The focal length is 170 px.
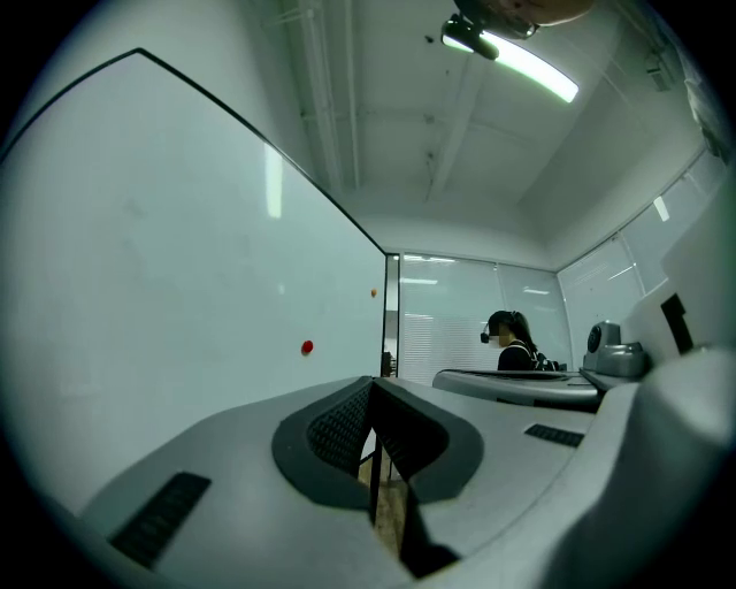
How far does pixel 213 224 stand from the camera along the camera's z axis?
242 millimetres

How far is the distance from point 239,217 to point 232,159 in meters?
0.148

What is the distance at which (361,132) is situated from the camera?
1.682 metres

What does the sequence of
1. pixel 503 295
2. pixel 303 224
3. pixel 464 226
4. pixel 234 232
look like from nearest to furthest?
pixel 234 232
pixel 303 224
pixel 503 295
pixel 464 226

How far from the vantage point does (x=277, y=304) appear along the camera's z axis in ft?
1.145

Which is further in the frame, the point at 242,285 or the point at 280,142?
the point at 280,142

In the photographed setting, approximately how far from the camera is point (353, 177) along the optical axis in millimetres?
2220

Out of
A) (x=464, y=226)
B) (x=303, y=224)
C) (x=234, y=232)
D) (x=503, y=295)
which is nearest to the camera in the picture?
(x=234, y=232)

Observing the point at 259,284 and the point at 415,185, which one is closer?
the point at 259,284

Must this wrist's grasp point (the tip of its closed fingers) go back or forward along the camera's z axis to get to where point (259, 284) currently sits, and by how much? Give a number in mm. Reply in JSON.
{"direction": "forward", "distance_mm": 208}

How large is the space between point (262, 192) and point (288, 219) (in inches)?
3.47

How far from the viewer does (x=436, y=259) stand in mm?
2023

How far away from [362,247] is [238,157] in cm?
50.3

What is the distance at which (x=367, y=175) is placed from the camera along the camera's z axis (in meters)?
2.286

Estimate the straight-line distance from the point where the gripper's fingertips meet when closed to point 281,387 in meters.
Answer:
0.322

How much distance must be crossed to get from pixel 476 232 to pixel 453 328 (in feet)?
4.578

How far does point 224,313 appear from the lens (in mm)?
252

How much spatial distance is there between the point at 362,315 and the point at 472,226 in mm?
2358

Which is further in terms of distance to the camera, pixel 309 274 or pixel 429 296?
pixel 429 296

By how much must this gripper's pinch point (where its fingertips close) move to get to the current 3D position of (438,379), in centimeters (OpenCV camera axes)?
(4.4, 1.2, 0.9)

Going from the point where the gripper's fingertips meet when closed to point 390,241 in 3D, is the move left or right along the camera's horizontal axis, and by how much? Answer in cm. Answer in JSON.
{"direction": "right", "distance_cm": 24.3}

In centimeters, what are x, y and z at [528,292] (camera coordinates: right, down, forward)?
(215.9, -0.2, 188.8)

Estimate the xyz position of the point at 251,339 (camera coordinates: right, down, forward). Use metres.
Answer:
(-0.226, 0.090, 0.287)

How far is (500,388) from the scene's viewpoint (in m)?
0.075

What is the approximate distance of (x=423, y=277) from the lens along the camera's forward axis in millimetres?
1957

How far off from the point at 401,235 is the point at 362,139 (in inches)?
53.09

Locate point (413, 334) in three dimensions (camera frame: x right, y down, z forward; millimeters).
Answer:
(454, 435, 1766)
